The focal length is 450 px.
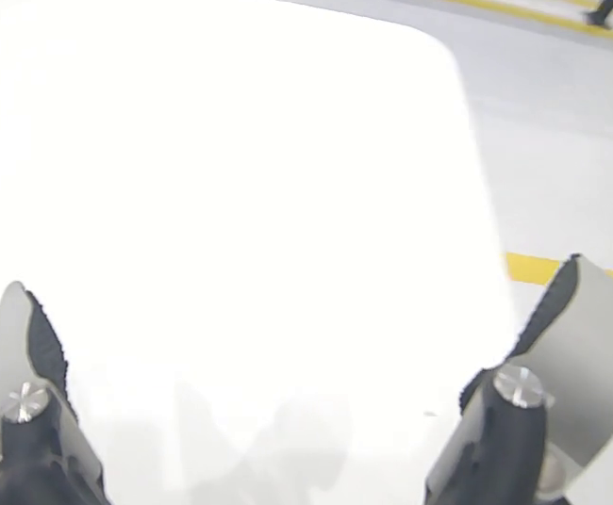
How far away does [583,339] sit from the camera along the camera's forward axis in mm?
84

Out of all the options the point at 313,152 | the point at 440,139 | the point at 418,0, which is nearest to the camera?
the point at 313,152

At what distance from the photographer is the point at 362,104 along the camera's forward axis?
364mm

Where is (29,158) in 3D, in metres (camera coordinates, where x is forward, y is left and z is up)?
(0.269, 0.173, 0.059)

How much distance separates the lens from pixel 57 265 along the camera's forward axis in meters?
0.233

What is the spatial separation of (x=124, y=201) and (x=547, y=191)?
1.598 m

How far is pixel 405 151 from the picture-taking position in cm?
34.1

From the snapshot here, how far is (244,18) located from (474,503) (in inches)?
16.71

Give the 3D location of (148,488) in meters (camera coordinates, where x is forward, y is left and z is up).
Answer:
(0.184, 0.067, -0.102)

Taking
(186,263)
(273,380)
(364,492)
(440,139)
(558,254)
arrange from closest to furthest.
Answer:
(364,492) → (273,380) → (186,263) → (440,139) → (558,254)

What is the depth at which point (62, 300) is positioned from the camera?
223 mm

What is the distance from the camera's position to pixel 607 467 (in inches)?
41.41

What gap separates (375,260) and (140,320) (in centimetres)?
14.1

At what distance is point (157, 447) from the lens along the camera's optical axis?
194 millimetres

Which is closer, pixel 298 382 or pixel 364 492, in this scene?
pixel 364 492

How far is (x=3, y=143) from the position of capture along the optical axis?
271mm

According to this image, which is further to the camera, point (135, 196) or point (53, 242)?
point (135, 196)

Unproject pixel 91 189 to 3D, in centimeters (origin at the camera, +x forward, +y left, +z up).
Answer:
(26.5, 13.0, 3.8)

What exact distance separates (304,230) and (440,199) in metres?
0.105

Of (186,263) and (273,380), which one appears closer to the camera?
(273,380)

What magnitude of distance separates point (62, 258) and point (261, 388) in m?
0.129

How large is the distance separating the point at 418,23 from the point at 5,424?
2.347m

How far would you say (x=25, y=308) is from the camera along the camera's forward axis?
0.097 m
